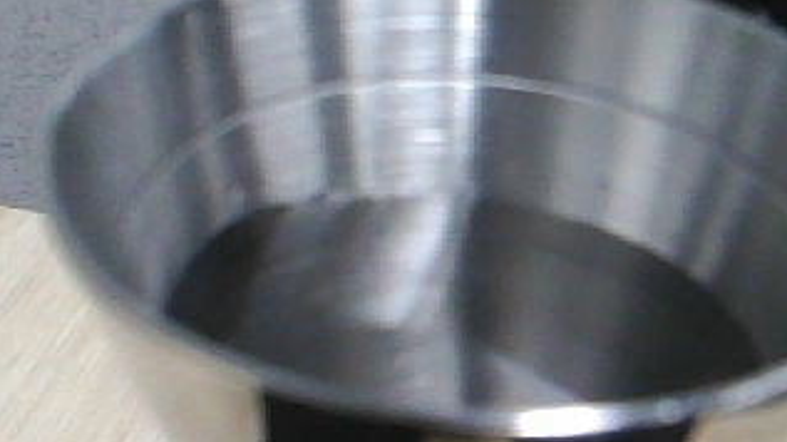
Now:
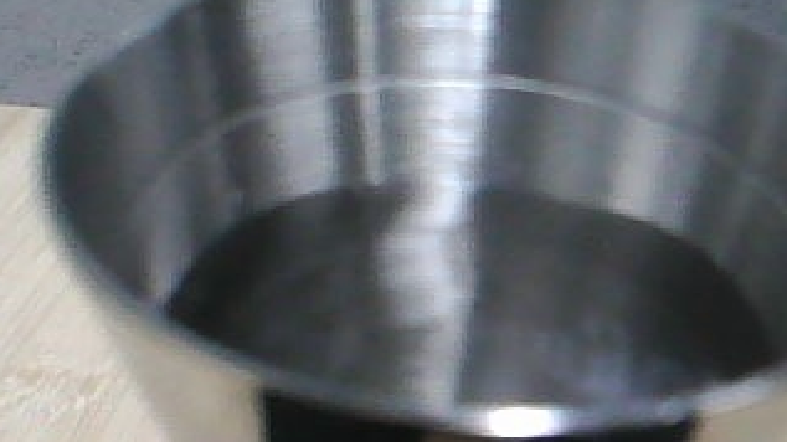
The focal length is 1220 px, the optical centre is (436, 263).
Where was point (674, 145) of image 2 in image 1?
moved
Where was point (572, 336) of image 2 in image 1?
moved
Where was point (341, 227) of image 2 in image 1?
moved
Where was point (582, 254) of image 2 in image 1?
moved
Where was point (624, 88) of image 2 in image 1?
moved
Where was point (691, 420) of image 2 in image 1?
on the gripper
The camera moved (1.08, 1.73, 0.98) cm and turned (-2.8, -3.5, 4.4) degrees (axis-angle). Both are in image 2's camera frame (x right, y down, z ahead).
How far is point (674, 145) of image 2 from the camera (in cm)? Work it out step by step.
In image 1: it moved, so can't triangulate
Depth by eye ≈ 8.8 cm
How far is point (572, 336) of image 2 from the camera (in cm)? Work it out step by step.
In image 1: it moved, so can't triangulate
Depth by eye ≈ 8.7 cm
